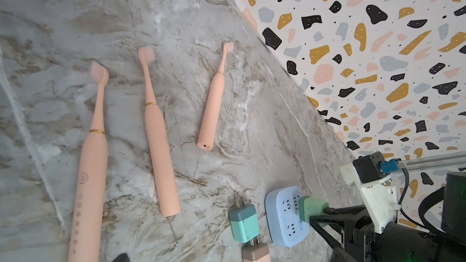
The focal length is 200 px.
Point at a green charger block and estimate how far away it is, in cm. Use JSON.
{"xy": [243, 217], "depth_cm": 30.1}
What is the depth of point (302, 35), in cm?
48.9
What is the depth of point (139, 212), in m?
0.233
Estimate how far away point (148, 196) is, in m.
0.243
